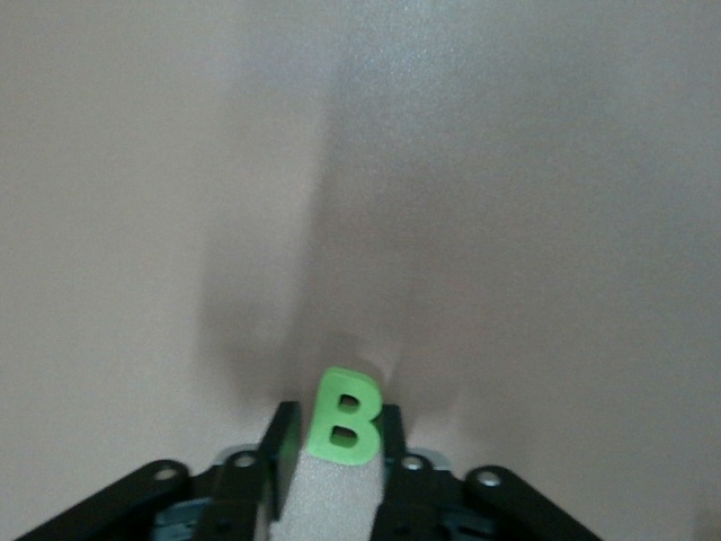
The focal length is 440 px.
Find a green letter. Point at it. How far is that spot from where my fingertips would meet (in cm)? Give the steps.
Where the fingertips would meet: at (336, 440), depth ≈ 16.4 cm
Green letter: at (344, 436), depth ≈ 15.5 cm
Ahead = object depth - fingertip depth = 15.5 - 16.4 = -0.9 cm
Right of the fingertips ≈ 0.3 cm
Down from the fingertips ≈ -0.5 cm
Straight-line distance = √(ahead² + right² + down²) = √((-0.9)² + 0.3² + (-0.5)²) = 1.1 cm
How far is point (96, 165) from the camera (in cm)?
15.8
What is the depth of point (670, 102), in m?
0.144
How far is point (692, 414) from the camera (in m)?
0.151
